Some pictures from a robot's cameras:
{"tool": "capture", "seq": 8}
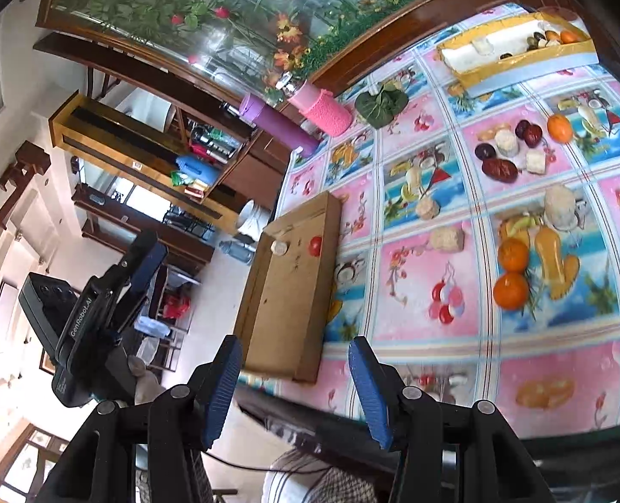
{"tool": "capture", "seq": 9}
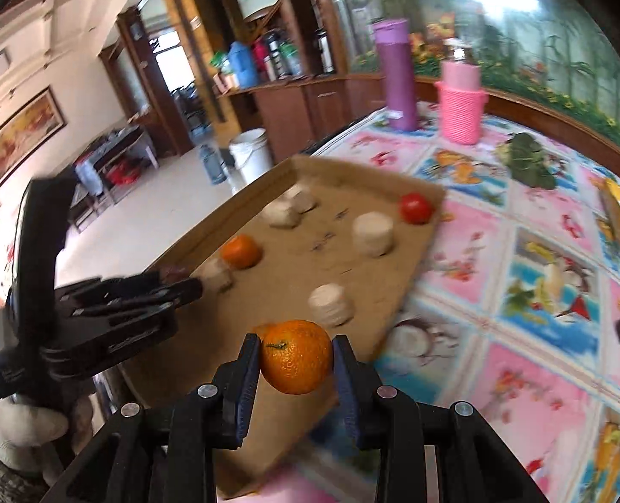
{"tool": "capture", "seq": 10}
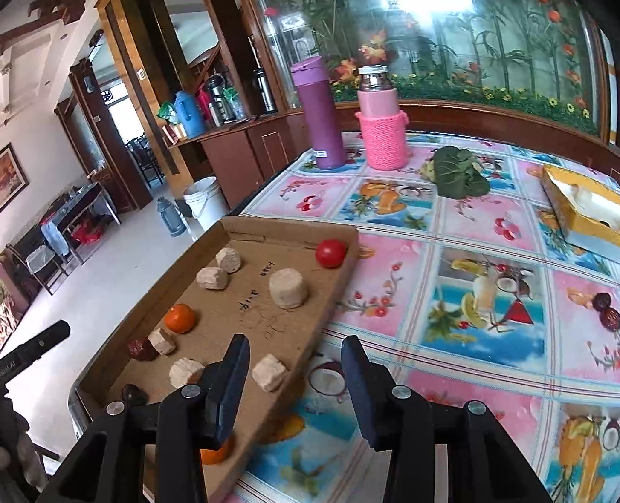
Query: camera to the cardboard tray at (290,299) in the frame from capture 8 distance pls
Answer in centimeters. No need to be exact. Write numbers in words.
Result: Forty-three centimetres.
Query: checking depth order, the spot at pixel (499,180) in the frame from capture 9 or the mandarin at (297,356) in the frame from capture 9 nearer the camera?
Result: The mandarin at (297,356) in the frame from capture 9.
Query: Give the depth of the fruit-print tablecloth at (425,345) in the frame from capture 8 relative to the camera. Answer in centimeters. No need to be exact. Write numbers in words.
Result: Twenty-three centimetres.
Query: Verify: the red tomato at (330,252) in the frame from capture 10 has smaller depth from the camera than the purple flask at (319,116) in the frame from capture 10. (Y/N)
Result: Y.
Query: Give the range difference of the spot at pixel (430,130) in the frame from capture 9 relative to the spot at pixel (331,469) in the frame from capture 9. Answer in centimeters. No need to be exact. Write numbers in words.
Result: Thirty-two centimetres.
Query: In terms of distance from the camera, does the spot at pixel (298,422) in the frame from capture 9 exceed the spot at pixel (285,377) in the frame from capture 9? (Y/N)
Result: Y.
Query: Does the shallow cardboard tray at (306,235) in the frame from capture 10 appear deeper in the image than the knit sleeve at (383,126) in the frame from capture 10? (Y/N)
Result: N.
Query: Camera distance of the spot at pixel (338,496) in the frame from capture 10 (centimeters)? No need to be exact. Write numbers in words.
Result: Eleven centimetres.
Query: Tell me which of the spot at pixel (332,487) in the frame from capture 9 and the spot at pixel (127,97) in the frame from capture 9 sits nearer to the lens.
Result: The spot at pixel (332,487) in the frame from capture 9.
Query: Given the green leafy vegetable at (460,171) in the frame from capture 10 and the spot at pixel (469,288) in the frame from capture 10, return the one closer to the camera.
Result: The spot at pixel (469,288) in the frame from capture 10.
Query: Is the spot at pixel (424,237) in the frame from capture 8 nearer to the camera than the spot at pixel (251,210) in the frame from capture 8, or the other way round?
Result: The spot at pixel (424,237) in the frame from capture 8.
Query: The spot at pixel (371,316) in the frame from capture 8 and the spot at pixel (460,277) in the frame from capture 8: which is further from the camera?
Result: The spot at pixel (371,316) in the frame from capture 8.
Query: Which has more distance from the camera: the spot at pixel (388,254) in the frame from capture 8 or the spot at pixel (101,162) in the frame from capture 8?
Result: The spot at pixel (101,162) in the frame from capture 8.
